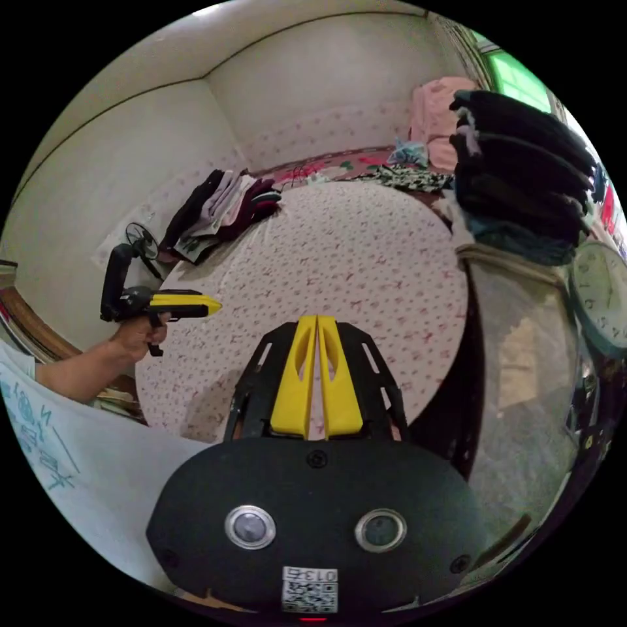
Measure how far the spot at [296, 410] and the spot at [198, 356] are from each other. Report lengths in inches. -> Somewhere around 21.0 inches.
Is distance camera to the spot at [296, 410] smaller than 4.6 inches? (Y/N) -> Y
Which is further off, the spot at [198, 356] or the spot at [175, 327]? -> It would be the spot at [175, 327].
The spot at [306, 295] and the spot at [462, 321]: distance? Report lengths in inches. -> The distance is about 14.5 inches.
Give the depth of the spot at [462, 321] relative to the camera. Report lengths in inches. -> About 12.0 inches.
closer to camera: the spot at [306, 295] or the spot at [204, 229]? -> Looks like the spot at [306, 295].
